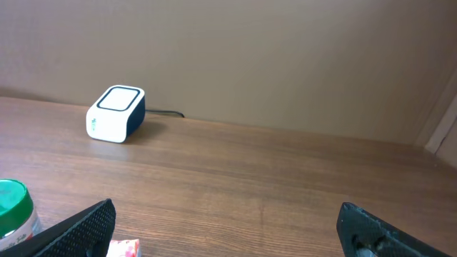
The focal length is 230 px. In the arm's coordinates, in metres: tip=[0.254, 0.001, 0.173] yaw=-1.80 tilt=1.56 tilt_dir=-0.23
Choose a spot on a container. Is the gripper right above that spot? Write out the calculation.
Container: pixel (19, 220)
Going straight down, the gripper lands: below the image
Gap right in the image ~ -0.182 m
Gap up in the image ~ 0.085 m
Image right, in the arm's axes = (cos(yaw), sin(yaw)) = (cos(-1.80), sin(-1.80)) = (-0.227, -0.974)
Image up, in the arm's axes = (-sin(yaw), cos(yaw)) = (0.974, -0.227)
Move = gap right * image right + gap up * image up = -0.182 * (-0.227, -0.974) + 0.085 * (0.974, -0.227) = (0.124, 0.158) m
Target = tip + move = (0.254, 0.001) + (0.124, 0.158) = (0.378, 0.159) m
Length of the move = sqrt(0.124**2 + 0.158**2) = 0.201 m
Lined up (within 0.02 m)? 0.201 >= 0.02, so no
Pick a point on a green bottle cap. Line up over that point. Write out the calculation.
Green bottle cap: pixel (16, 203)
Going straight down, the gripper lands: below the image
Gap right in the image ~ -0.184 m
Gap up in the image ~ 0.090 m
Image right, in the arm's axes = (cos(yaw), sin(yaw)) = (cos(-1.80), sin(-1.80)) = (-0.227, -0.974)
Image up, in the arm's axes = (-sin(yaw), cos(yaw)) = (0.974, -0.227)
Move = gap right * image right + gap up * image up = -0.184 * (-0.227, -0.974) + 0.090 * (0.974, -0.227) = (0.129, 0.159) m
Target = tip + move = (0.254, 0.001) + (0.129, 0.159) = (0.383, 0.160) m
Length of the move = sqrt(0.129**2 + 0.159**2) = 0.205 m
Lined up already (within 0.02 m)? 0.205 >= 0.02, so no
